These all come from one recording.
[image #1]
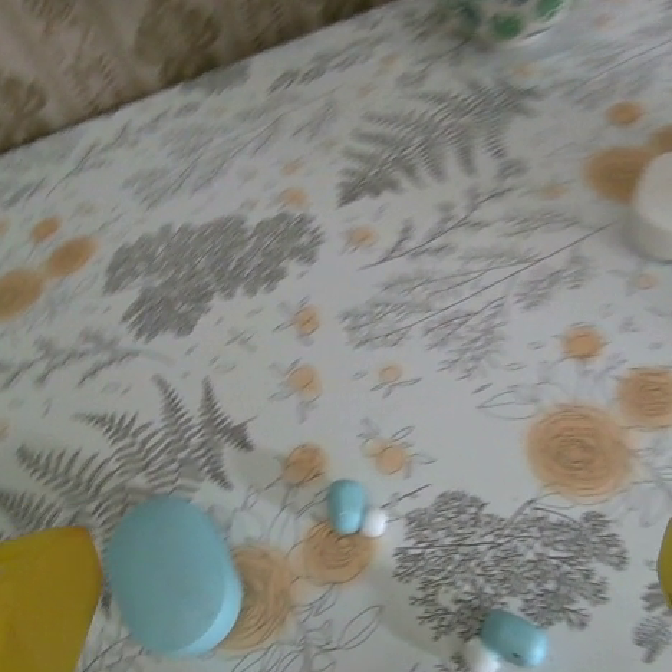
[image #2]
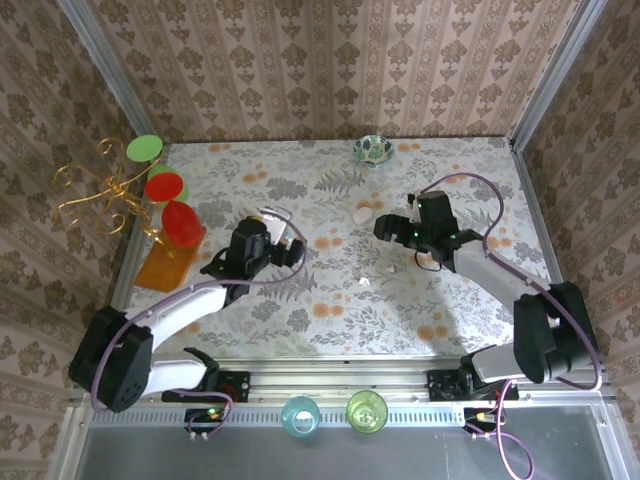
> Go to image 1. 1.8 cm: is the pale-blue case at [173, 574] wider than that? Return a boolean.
True
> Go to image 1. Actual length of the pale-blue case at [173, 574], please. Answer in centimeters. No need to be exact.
The estimate for the length of the pale-blue case at [173, 574] is 6 cm.
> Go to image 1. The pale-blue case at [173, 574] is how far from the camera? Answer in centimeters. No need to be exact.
The pale-blue case at [173, 574] sits 20 cm from the camera.
